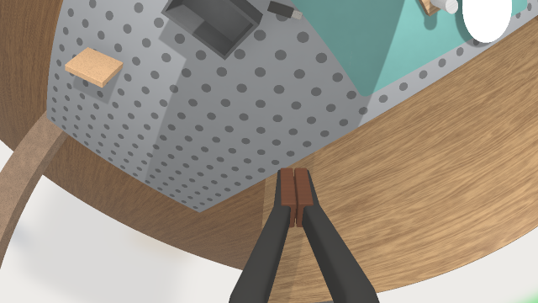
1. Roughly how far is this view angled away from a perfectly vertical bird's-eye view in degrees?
47°
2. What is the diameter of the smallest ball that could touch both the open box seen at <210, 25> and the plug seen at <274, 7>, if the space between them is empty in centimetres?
1.1 cm
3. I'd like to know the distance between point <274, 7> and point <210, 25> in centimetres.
10.7 cm
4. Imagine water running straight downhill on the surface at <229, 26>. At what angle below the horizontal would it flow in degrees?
0°
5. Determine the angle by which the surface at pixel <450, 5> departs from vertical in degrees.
89°
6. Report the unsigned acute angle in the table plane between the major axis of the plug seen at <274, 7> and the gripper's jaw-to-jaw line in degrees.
19°
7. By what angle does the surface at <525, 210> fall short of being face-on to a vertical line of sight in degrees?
90°
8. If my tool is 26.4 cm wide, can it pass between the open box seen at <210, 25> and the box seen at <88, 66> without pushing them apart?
No
